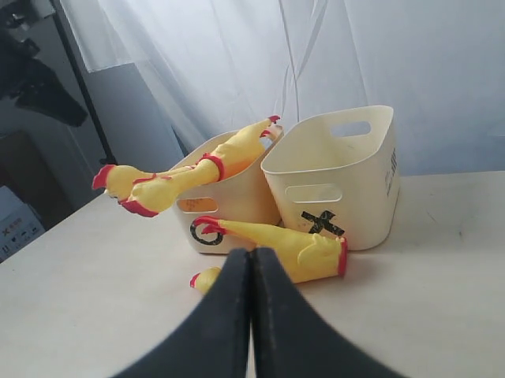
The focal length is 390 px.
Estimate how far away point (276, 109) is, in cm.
93.9
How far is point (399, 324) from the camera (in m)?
0.428
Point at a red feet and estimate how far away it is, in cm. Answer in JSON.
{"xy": [100, 179], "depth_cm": 54.9}
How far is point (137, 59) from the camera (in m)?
1.136
